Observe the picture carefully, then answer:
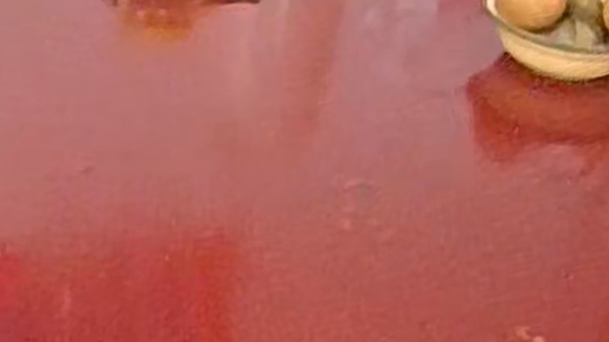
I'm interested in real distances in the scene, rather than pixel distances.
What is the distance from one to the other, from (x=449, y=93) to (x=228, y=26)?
23.0 centimetres

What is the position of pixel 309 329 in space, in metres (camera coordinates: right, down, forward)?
(0.005, 0.144, 0.864)

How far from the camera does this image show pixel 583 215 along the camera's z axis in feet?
2.585

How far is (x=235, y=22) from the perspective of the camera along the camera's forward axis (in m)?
0.953

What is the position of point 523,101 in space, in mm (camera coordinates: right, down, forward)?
(178, -56, 763)

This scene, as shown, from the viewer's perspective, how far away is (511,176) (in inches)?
30.57

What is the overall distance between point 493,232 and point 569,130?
0.379 feet

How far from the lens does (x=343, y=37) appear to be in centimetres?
98.6

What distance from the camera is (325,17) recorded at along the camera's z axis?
3.244 ft

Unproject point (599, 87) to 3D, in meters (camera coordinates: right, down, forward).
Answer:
(0.235, -0.067, 0.747)

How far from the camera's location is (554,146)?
760 millimetres

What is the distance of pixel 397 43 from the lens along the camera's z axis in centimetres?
93.8

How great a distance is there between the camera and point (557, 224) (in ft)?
2.600

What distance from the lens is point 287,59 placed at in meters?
0.987
